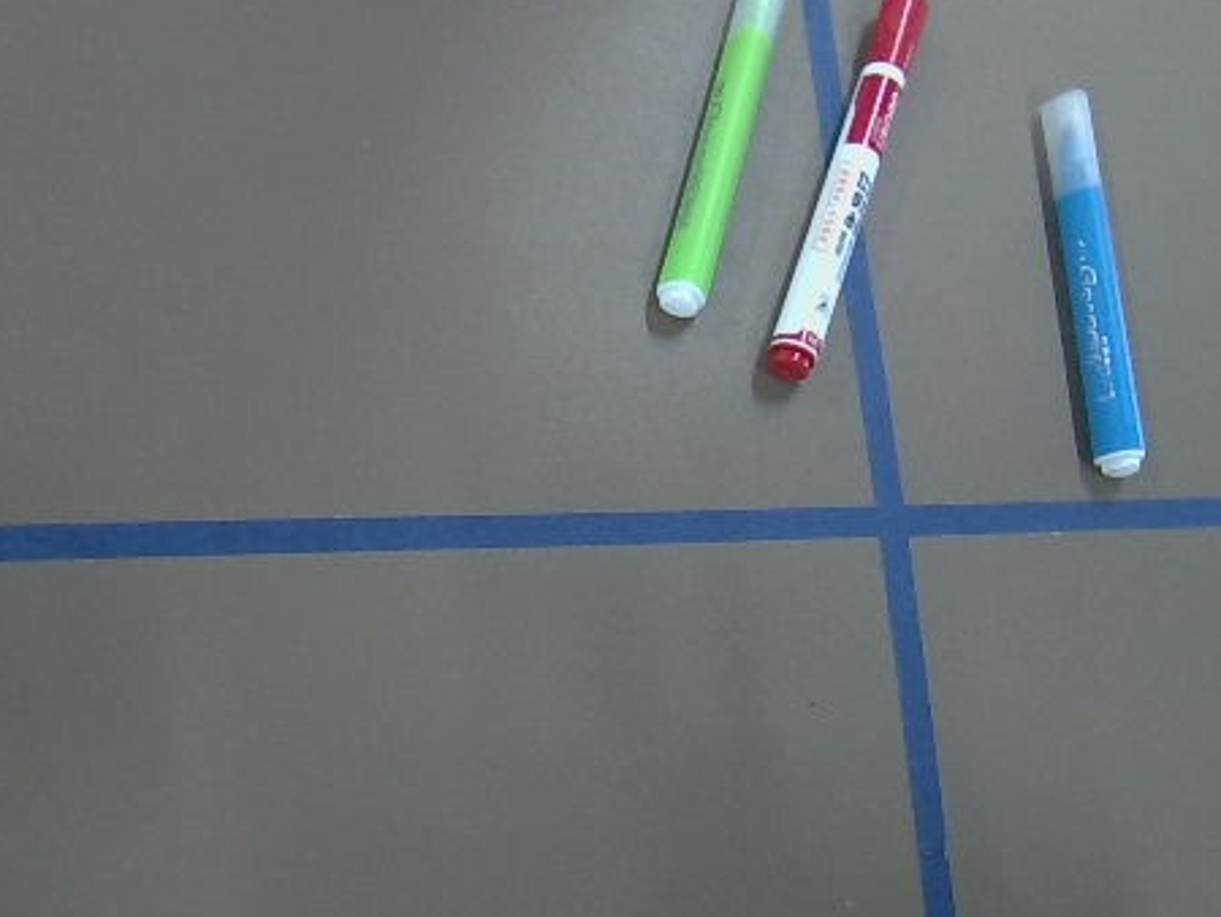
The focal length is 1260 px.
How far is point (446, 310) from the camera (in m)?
0.38
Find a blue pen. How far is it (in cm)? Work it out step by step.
Pixel: (1083, 226)
Endpoints: (1065, 94), (1122, 475)
Span in the image = √((1122 - 1065)² + (475 - 94)²) = 385 px
Real span ≈ 13.4 cm
Depth = focal length × real span / span in the image = 1260 × 13.4 / 385 = 43.9 cm
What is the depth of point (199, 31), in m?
0.38
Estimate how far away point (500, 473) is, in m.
0.38
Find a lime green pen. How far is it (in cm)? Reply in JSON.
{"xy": [728, 120], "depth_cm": 39.8}
